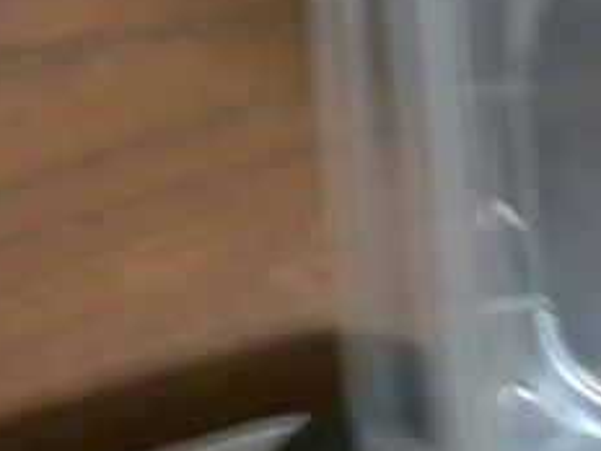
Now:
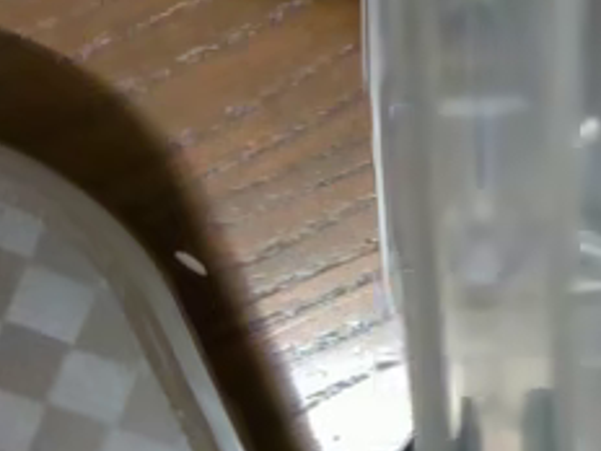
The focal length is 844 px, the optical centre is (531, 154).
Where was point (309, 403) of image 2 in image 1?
out of view
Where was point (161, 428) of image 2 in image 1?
out of view
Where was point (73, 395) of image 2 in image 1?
out of view
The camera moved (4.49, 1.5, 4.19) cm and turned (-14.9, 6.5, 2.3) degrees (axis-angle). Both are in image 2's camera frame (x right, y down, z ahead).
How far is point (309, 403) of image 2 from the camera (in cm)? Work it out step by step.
Same point in image 1: out of view, so can't triangulate
Depth: about 16.2 cm
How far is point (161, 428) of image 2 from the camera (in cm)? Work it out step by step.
Same point in image 1: out of view, so can't triangulate
Depth: about 15.8 cm
